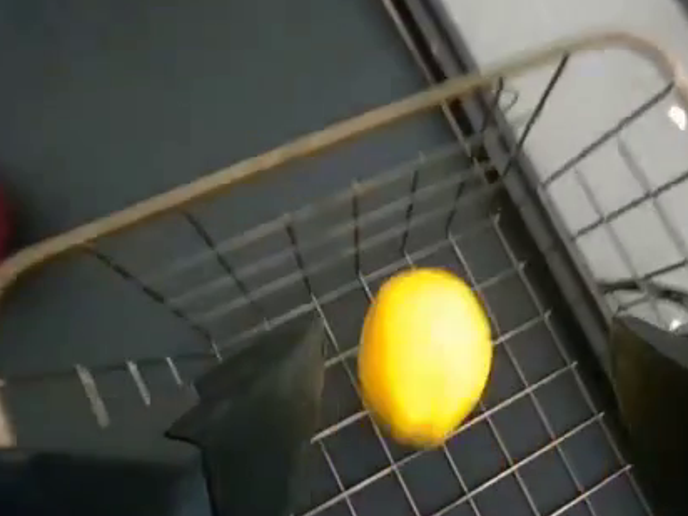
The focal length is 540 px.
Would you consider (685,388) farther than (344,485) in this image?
No

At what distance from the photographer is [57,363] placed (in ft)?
0.87

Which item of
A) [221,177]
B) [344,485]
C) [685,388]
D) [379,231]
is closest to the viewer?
[685,388]

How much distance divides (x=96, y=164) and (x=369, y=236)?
13.9 cm

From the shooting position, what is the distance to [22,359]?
0.26 m

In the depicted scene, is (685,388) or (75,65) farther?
(75,65)

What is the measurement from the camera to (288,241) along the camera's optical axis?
280 mm

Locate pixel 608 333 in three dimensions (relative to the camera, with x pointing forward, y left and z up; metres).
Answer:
(0.257, -0.132, -0.038)

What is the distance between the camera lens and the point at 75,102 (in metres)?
0.29

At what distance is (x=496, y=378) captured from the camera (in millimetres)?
266

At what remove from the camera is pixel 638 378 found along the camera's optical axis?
3.42 inches

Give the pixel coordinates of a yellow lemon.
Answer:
(424, 353)

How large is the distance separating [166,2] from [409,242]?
0.607 ft

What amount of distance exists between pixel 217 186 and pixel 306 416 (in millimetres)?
77

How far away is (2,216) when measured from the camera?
0.24 m

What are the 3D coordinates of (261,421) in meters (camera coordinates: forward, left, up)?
(0.077, 0.011, -0.022)

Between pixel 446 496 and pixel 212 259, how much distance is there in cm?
15.9

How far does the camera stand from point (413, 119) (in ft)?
0.97
